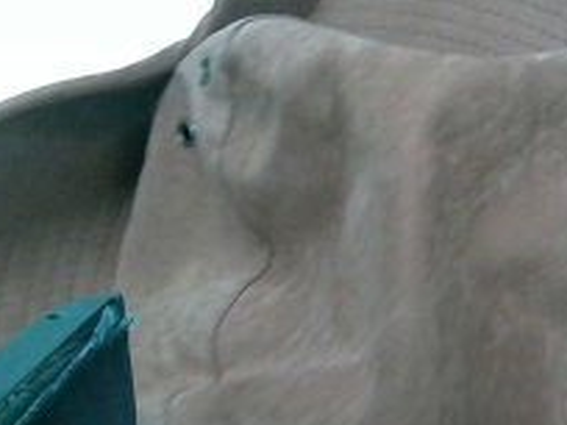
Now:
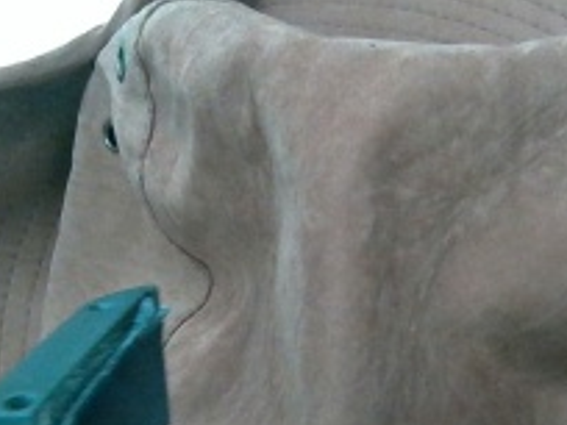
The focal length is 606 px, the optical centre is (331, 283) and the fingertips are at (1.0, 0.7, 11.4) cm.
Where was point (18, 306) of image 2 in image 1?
[85, 285]
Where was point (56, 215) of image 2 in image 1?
[127, 203]
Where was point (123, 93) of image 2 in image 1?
[206, 94]
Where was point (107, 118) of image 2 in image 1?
[182, 117]
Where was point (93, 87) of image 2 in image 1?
[170, 92]
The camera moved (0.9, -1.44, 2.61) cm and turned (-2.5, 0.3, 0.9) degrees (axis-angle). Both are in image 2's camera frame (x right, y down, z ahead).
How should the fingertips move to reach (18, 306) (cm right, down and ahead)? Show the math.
In image 1: (85, 285)
Lens distortion: small
Corrected for the turn = (85, 285) rotated by (2.5, -0.3, -0.9) degrees = (81, 262)
Shift in x = 81 - 18 = 63 px
Pixels from centre = 81 - 331 = -250 px
Depth = (focal length × move right - pixels from centre × move ahead) / shift = (606 × 0.9 - (-250) × 2.61) / 63 = (545.4 - (-652.5)) / 63 = 1197.9 / 63 = 19.0 cm
Right of the camera = (x - centre x) × depth / focal length = (18 - 331) × 19.0 / 606 = -9.8 cm
Down from the camera = (y - centre y) × depth / focal length = (306 - 283) × 19.0 / 606 = 0.7 cm
Offset = (right, down, depth) - fingertips = (-9.8, 0.7, 19.0) - (1.0, 0.7, 11.4) = (-10.8, 0.0, 7.6) cm
Between the fingers? no
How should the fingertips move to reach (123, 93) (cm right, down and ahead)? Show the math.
In image 1: (206, 94)
Lens distortion: small
Corrected for the turn = (206, 94) rotated by (2.5, -0.3, -0.9) degrees = (198, 66)
Shift in x = 198 - 123 = 75 px
Pixels from centre = 198 - 331 = -133 px
Depth = (focal length × move right - pixels from centre × move ahead) / shift = (606 × 0.9 - (-133) × 2.61) / 75 = (545.4 - (-347.13)) / 75 = 892.53 / 75 = 11.9 cm
Right of the camera = (x - centre x) × depth / focal length = (123 - 331) × 11.9 / 606 = -4.1 cm
Down from the camera = (y - centre y) × depth / focal length = (93 - 283) × 11.9 / 606 = -3.7 cm
Offset = (right, down, depth) - fingertips = (-4.1, -3.7, 11.9) - (1.0, 0.7, 11.4) = (-5.1, -4.4, 0.5) cm
Between the fingers? no
